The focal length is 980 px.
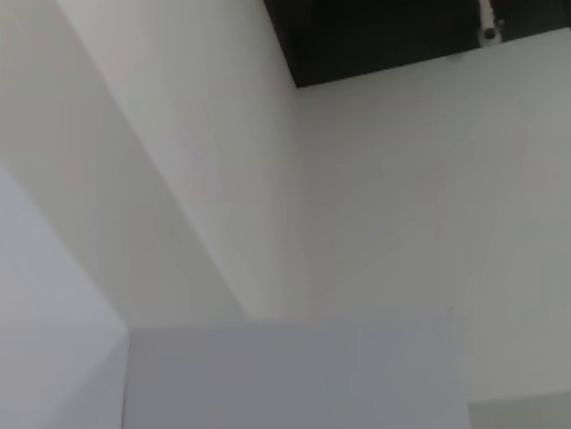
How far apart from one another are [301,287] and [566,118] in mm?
786

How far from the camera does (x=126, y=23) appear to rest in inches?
60.90

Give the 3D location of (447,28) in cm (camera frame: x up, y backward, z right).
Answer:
(48.9, -271.4, 42.3)

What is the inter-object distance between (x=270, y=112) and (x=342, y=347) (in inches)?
52.41

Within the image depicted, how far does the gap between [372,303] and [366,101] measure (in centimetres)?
64.8

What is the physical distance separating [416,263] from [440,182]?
0.805 feet

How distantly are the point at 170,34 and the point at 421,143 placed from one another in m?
0.991

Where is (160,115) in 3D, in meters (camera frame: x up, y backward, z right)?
(0.163, -1.626, -0.205)

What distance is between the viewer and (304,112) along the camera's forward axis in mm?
2734

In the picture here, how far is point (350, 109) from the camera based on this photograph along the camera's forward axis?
2707 millimetres

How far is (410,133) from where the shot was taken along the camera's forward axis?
2.605m

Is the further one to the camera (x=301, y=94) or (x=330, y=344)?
(x=301, y=94)

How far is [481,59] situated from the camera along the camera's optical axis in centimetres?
271.3

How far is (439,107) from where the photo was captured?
2.639 meters

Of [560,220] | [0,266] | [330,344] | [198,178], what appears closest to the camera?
[0,266]

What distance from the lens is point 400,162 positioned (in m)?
2.553

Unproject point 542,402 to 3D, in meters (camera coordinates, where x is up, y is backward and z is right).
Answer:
(-0.388, -2.071, 0.526)

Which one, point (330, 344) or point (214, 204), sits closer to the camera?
point (330, 344)

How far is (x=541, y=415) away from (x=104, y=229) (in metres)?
1.141

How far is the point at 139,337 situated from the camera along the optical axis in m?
1.193

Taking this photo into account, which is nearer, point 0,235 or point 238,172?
point 0,235

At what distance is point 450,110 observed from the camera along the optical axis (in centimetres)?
262.2

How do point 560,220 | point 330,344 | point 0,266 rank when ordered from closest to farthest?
1. point 0,266
2. point 330,344
3. point 560,220
